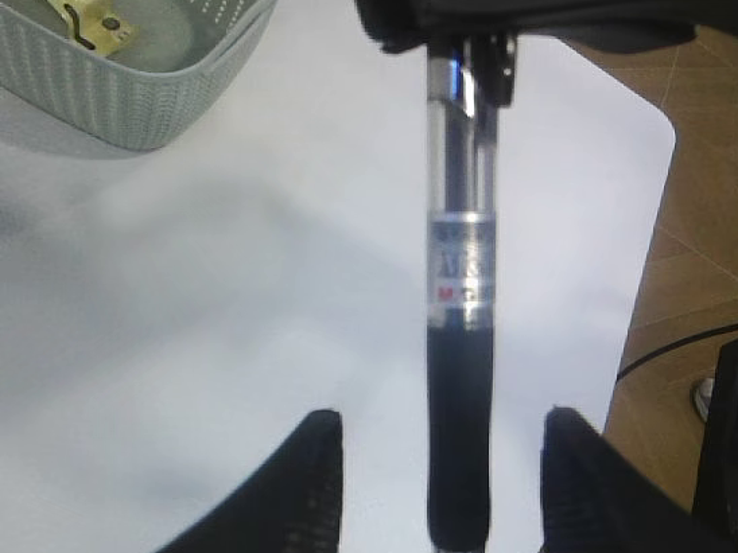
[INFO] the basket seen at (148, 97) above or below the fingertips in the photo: above
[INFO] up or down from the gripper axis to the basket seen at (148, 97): up
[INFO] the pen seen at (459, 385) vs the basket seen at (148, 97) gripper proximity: the pen
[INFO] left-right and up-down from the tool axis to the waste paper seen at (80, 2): 0.231 meters to the left, 0.087 meters up
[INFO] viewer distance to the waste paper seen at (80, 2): 0.431 meters
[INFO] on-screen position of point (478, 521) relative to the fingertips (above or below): below
